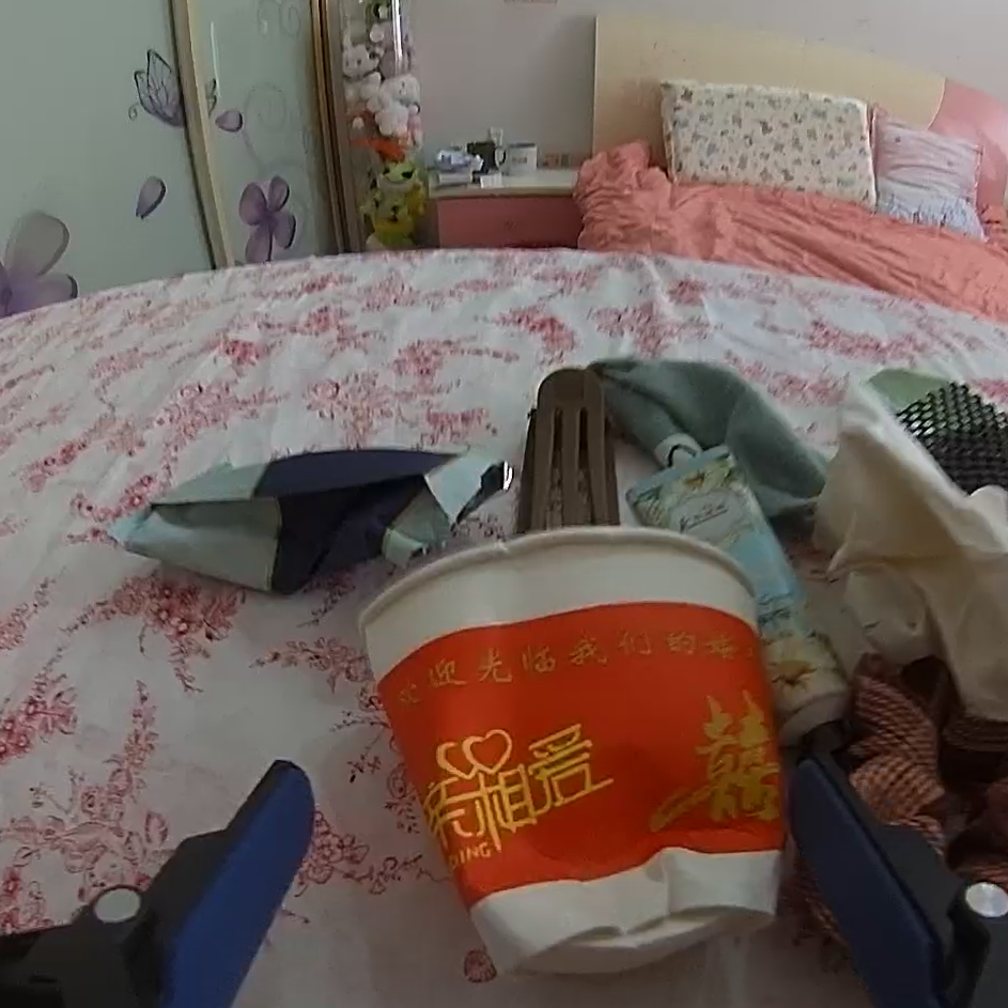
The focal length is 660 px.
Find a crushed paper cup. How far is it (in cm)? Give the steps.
Position in the image: (576, 746)
Opposite edges: (413, 792), (772, 700)
Apparent size = √((772 - 413)² + (792 - 700)²) = 371 px
True size ≈ 7.3 cm
Depth = focal length · true size / apparent size = 660 · 7.3 / 371 = 13.0 cm
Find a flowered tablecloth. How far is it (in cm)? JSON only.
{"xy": [26, 650], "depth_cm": 16.7}
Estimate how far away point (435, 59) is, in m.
1.53
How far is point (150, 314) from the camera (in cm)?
35.9
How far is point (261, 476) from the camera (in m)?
0.18
